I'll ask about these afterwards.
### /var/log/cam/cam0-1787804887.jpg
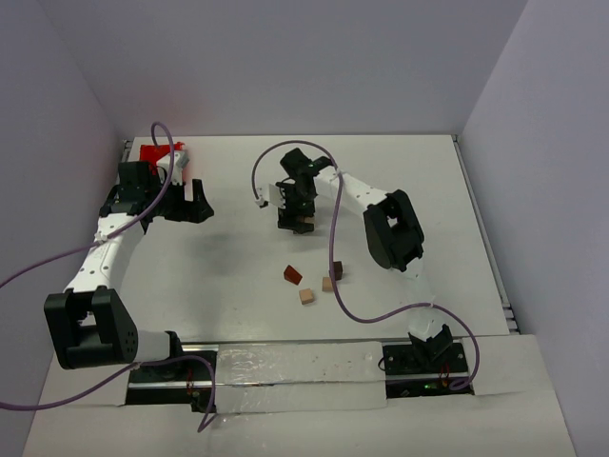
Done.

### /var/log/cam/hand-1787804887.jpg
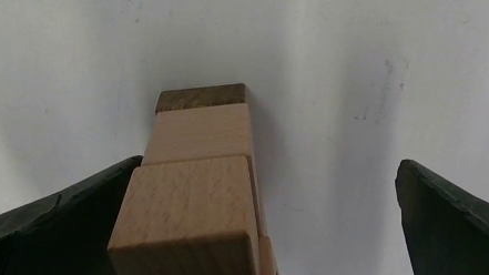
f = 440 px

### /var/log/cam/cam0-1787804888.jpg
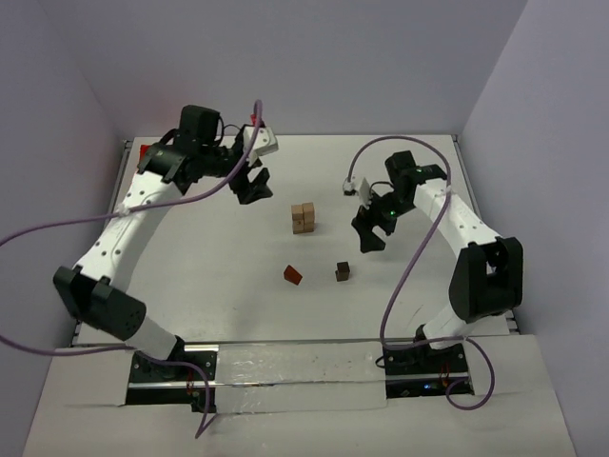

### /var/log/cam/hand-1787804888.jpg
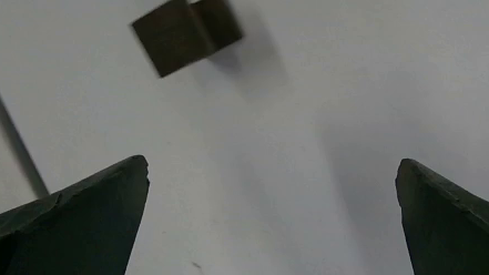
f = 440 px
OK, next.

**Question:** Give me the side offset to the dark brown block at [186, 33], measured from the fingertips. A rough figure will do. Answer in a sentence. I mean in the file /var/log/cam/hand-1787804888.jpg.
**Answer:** The side offset from the fingertips to the dark brown block at [186, 33] works out to 4 centimeters to the left.

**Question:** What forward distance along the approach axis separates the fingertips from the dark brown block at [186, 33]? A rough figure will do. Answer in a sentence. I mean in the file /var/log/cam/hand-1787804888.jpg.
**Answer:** Depth-wise, along the approach, the dark brown block at [186, 33] lies in front of the fingers by 8 centimeters.

